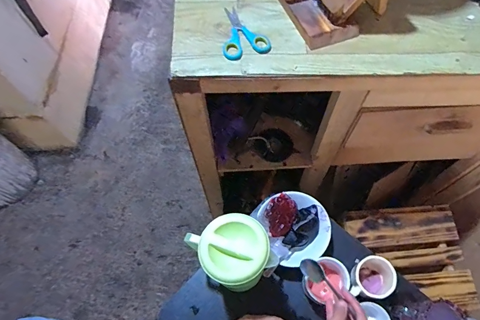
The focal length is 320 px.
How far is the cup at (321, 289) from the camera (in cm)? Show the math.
Opposite edges: (306, 292), (347, 270)
Real span across the view ≈ 9.5 cm
Span in the image = √((347 - 306)² + (292 - 270)²) = 47 px
Distance = focal length × real span / span in the image = 320 × 9.5 / 47 = 64.7 cm
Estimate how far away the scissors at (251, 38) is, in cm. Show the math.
Opposite edges: (234, 8), (234, 60)
Real span across the view ≈ 8.7 cm
Span in the image = 60 - 8 = 52 px
Distance = focal length × real span / span in the image = 320 × 8.7 / 52 = 53.5 cm
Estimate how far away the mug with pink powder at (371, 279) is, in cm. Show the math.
Opposite edges: (350, 277), (397, 277)
Real span across the view ≈ 9.3 cm
Span in the image = 397 - 350 = 47 px
Distance = focal length × real span / span in the image = 320 × 9.3 / 47 = 63.3 cm
